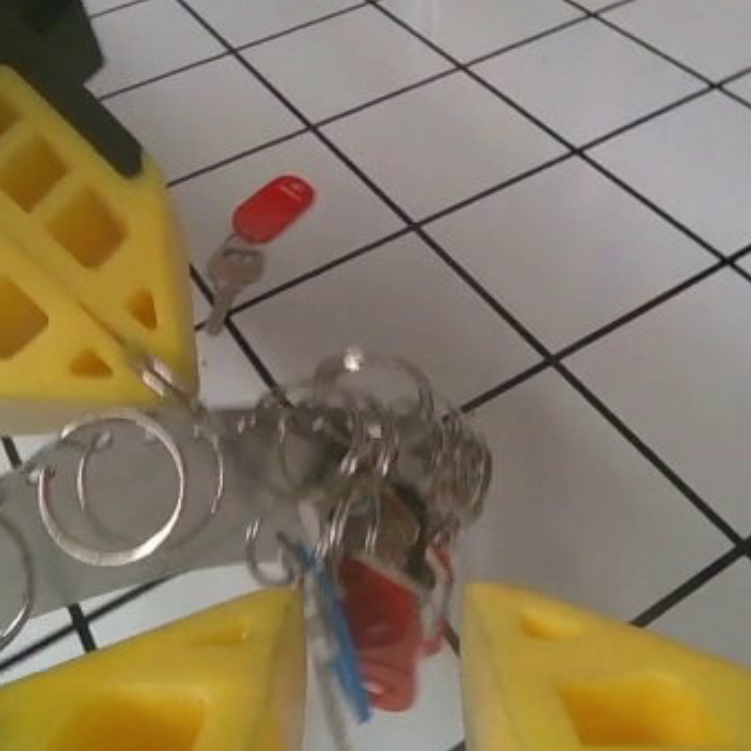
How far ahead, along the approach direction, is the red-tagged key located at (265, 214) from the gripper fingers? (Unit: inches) 13.1
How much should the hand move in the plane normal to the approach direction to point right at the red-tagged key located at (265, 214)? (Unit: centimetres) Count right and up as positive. -5.2, -7.5
